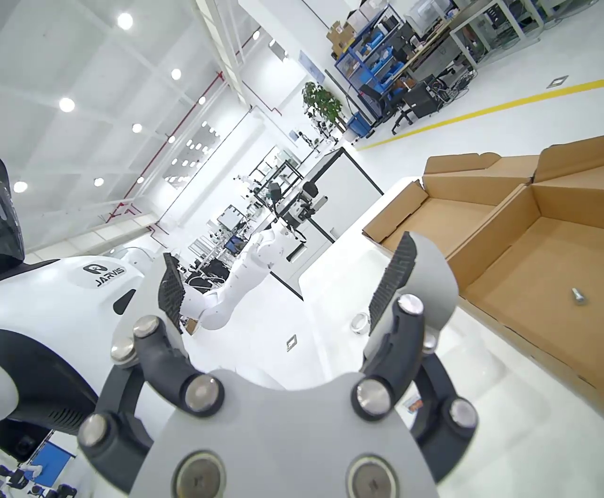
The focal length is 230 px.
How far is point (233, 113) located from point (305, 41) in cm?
271.8

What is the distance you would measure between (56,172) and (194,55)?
333.4 cm

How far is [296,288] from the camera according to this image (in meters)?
1.300

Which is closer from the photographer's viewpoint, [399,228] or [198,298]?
[399,228]

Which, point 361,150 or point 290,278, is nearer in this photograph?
point 290,278

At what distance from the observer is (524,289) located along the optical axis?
0.300 metres

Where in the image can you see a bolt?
(576, 296)

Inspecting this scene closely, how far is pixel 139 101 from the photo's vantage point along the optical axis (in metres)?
4.134

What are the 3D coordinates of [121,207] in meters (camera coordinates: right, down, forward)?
(-4.426, -0.908, 5.842)

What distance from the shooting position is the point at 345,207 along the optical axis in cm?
117.5

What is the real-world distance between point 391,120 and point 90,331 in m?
5.252

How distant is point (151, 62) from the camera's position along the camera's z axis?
3700 mm

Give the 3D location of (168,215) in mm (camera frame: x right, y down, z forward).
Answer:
(-3254, -707, 6014)

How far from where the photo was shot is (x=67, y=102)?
3062 mm

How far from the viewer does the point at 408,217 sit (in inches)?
25.67

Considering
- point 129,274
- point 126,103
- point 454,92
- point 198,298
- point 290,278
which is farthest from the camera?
point 126,103

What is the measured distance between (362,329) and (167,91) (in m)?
5.775

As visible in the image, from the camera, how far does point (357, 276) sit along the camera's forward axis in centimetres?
64.8
